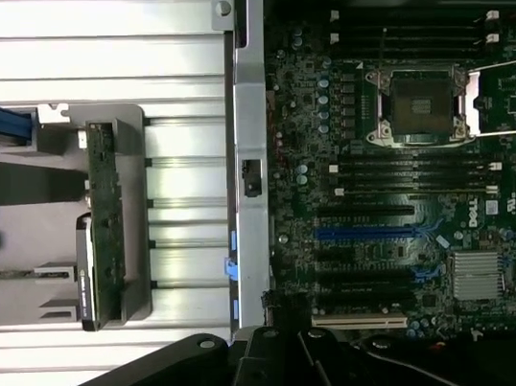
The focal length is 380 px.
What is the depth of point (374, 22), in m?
0.344
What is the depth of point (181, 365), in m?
0.089
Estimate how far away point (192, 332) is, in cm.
37.1
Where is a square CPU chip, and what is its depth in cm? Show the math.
Position in the image: (422, 102)
Edge pixels: (391, 105), (452, 106)
Size in pixels = √((452 − 391)² + (106 − 105)²) = 61 px
Real size ≈ 5.7 cm
Depth = focal length × real size / size in pixels = 380 × 5.7 / 61 = 35.5 cm
